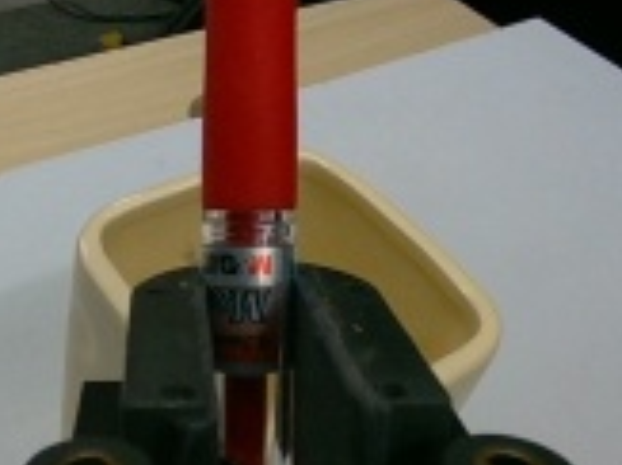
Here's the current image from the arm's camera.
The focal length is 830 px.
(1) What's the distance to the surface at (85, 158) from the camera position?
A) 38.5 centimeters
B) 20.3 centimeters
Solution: A) 38.5 centimeters
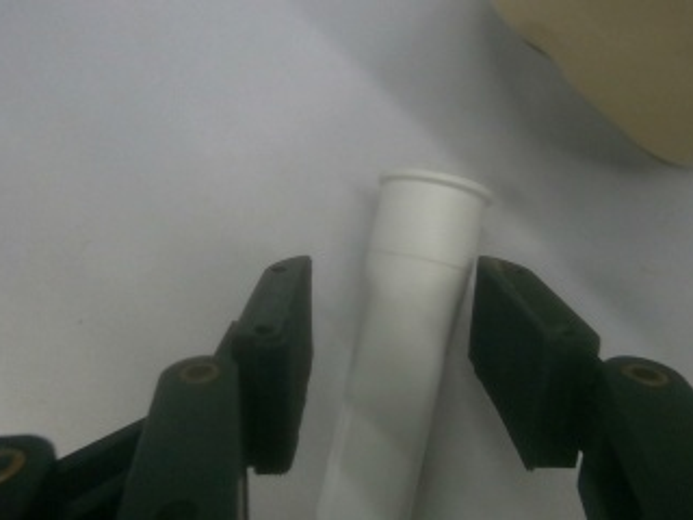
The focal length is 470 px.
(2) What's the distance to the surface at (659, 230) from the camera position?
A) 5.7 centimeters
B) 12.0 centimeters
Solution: B) 12.0 centimeters
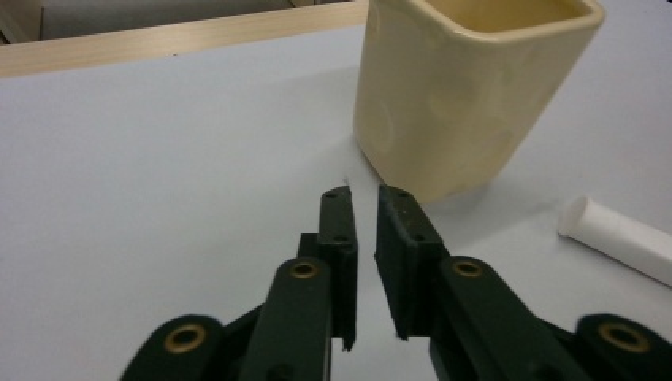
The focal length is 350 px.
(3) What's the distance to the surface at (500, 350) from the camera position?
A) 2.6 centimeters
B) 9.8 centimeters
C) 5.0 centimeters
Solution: C) 5.0 centimeters
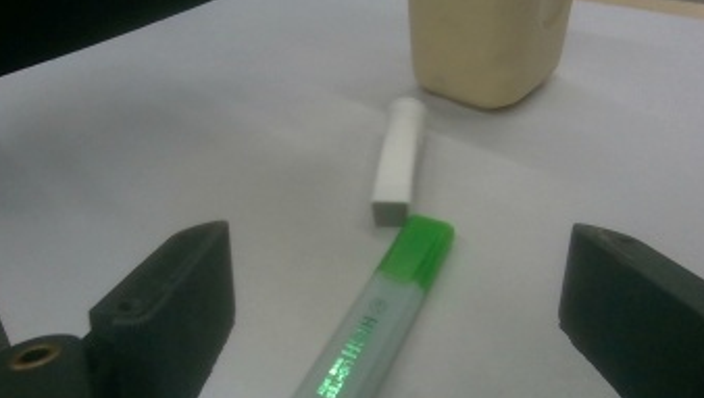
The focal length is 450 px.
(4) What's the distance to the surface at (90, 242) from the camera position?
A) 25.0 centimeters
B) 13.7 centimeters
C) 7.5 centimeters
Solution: A) 25.0 centimeters
